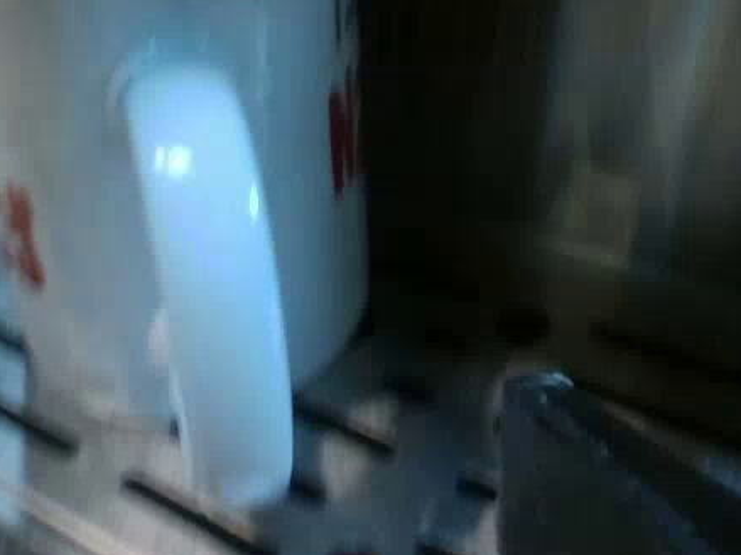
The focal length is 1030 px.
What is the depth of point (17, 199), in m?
0.184
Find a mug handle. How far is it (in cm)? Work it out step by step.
Location: (210, 296)
Edges: (160, 293), (277, 275)
Size in the image = √((277 − 160)² + (293 − 275)²) = 118 px
Physical size ≈ 1.6 cm
Depth = focal length × physical size ÷ size in the image = 1030 × 1.6 ÷ 118 = 14.0 cm
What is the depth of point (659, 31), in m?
0.192
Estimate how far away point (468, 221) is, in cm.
24.0
